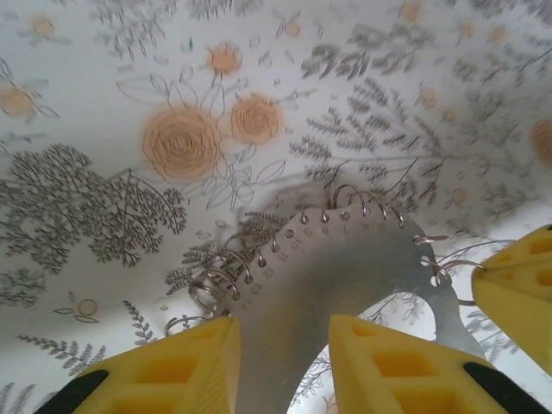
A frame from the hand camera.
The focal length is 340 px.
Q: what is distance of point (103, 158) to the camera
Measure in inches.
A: 6.5 in
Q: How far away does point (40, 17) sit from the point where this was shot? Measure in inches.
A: 6.6 in
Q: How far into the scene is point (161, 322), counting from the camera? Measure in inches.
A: 6.3 in
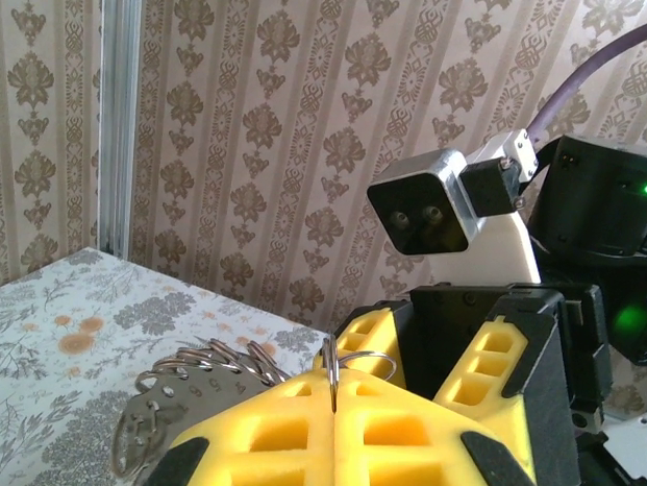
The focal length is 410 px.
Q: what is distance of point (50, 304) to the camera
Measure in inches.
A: 23.4 in
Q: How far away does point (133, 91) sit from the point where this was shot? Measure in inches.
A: 27.2 in
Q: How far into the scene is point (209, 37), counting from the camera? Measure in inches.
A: 24.9 in
